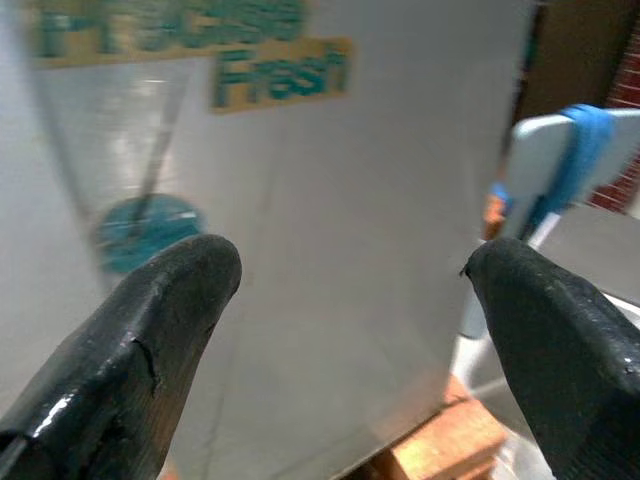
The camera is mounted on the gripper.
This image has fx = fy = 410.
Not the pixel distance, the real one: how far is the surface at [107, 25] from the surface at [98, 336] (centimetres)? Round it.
20 cm

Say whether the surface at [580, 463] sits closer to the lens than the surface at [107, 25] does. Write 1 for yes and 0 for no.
1

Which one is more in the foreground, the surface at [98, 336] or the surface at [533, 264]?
The surface at [98, 336]

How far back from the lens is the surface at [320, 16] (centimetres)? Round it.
25 cm

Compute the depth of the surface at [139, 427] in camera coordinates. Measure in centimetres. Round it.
6 cm

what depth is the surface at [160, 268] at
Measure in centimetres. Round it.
7 cm

